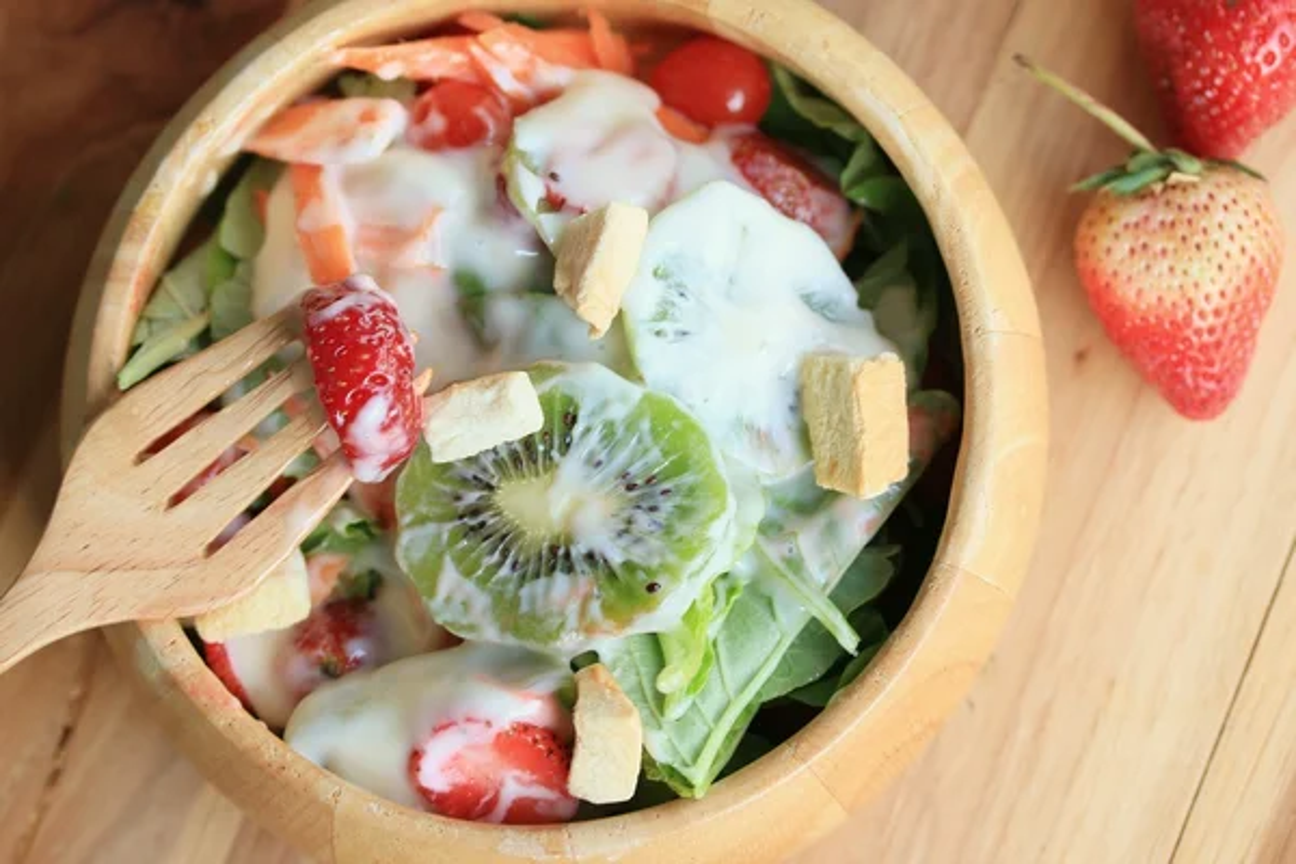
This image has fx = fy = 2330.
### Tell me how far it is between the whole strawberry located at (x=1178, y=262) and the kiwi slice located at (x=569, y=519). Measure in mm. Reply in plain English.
In the real scene, the whole strawberry located at (x=1178, y=262) and the kiwi slice located at (x=569, y=519) are separated by 99 millimeters, point to point.

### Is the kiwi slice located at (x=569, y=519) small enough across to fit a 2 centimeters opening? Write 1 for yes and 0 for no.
0

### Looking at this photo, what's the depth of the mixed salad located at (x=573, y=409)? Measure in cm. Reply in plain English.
The range from the camera to the mixed salad located at (x=573, y=409) is 31 centimeters.

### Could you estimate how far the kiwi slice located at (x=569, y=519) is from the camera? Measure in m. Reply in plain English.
From the viewpoint of this photo, the kiwi slice located at (x=569, y=519) is 0.31 meters away.

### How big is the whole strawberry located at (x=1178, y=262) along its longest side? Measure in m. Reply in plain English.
Physically, the whole strawberry located at (x=1178, y=262) is about 0.06 meters in length.

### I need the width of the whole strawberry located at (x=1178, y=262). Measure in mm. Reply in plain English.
Width-wise, the whole strawberry located at (x=1178, y=262) comes in at 30 millimeters.

